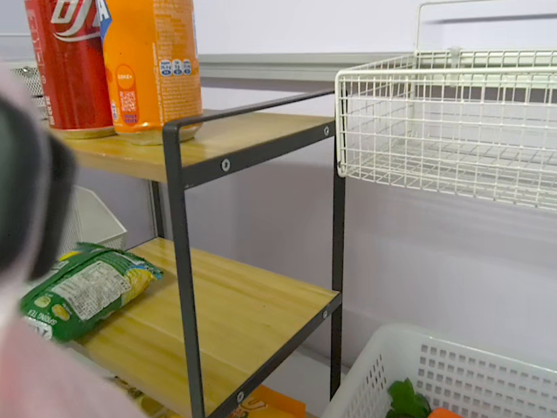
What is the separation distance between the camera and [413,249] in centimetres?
54.0

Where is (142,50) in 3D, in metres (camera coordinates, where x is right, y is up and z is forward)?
(-0.089, 0.097, 0.293)

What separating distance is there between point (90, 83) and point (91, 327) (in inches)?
8.21

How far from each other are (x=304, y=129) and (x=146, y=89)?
0.124m

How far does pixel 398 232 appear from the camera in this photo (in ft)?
1.798

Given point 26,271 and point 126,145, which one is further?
point 126,145

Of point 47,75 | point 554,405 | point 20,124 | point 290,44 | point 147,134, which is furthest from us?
point 290,44

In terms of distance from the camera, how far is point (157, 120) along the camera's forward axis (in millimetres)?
306

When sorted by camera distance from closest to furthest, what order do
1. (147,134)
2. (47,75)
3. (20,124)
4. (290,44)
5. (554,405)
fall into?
(20,124) → (147,134) → (47,75) → (554,405) → (290,44)

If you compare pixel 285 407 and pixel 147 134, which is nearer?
pixel 147 134

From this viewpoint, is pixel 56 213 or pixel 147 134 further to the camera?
pixel 147 134

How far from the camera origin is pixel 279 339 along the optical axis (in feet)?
1.282

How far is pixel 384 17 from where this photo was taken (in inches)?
18.97

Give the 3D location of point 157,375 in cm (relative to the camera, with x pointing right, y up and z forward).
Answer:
(-9.8, -12.6, 35.9)

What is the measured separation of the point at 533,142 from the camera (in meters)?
0.414

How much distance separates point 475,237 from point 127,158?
0.381 m

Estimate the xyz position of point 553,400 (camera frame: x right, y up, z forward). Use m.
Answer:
(0.282, -0.184, 0.448)

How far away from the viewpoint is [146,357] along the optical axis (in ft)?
1.248

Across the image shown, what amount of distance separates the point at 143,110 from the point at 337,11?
0.306 m

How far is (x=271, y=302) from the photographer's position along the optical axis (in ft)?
1.475

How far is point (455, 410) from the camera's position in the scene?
496mm

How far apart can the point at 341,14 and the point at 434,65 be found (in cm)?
13.5

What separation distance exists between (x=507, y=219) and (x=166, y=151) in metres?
0.373
